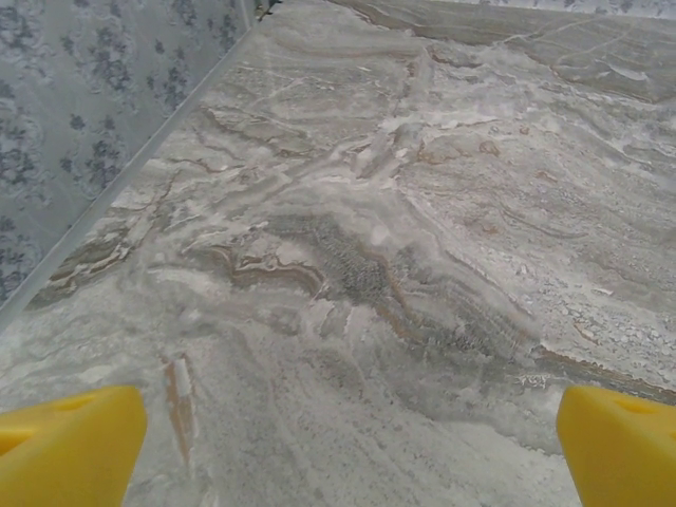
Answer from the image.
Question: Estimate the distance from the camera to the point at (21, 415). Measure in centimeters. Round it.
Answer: 8 centimeters.

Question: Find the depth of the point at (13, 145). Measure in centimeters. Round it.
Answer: 27 centimeters.

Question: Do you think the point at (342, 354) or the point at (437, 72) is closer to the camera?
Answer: The point at (342, 354).

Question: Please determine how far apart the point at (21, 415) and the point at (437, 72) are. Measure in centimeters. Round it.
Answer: 36 centimeters.

